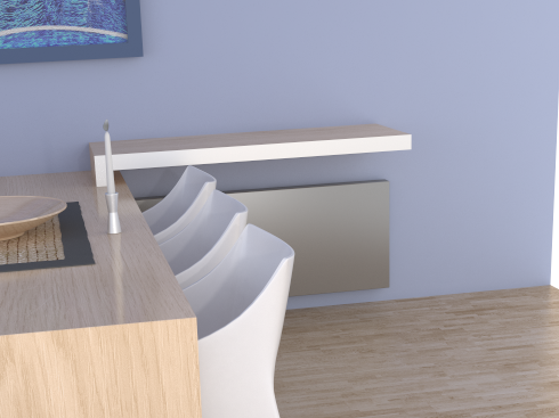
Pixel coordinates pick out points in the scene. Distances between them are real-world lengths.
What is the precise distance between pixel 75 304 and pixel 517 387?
6.38 ft

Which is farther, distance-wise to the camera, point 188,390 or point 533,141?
point 533,141

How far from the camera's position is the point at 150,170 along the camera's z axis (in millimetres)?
4472

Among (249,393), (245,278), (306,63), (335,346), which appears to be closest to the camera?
(249,393)

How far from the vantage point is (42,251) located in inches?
113

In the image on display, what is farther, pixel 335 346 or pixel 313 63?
pixel 313 63

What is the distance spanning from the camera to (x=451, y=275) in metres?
4.89

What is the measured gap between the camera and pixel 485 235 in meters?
4.89

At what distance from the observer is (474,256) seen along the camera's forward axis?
4.90 m

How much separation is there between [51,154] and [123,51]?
1.77 ft

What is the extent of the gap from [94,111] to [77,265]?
1791mm

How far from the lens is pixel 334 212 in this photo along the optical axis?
4618 millimetres

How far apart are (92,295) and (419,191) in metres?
2.63

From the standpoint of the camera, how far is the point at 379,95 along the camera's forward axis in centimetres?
465

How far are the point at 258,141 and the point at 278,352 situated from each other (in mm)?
870

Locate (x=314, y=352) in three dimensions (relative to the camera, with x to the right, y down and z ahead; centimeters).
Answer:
(14, 59, 412)

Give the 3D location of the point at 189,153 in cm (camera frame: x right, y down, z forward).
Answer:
(-36, -22, 403)

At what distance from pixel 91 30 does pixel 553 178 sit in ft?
7.45

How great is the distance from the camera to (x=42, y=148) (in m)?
4.35

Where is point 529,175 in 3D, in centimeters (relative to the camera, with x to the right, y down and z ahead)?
(118, -15, 489)

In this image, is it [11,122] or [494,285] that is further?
[494,285]

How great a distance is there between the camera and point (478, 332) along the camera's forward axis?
4.33 meters

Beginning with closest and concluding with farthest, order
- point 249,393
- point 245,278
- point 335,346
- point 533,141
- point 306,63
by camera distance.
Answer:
point 249,393 < point 245,278 < point 335,346 < point 306,63 < point 533,141
